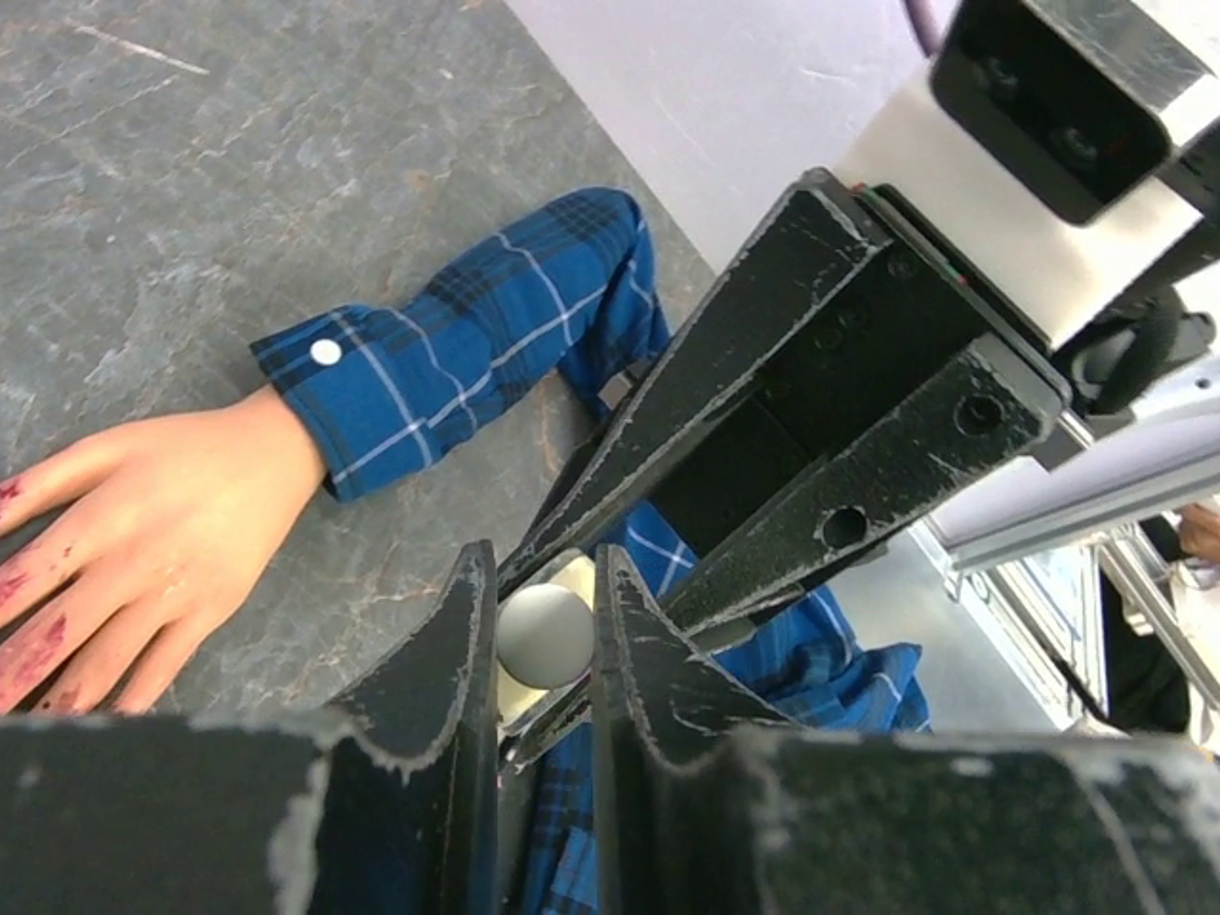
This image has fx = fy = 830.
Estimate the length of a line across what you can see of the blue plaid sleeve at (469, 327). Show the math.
Actual size: about 8.5 cm
Edge pixels: (442, 270), (507, 408)
Size in pixels = sqrt((507 - 442)^2 + (408 - 270)^2) = 153 px
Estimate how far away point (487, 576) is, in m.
0.124
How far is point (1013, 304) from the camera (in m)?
0.164
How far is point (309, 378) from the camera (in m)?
0.357
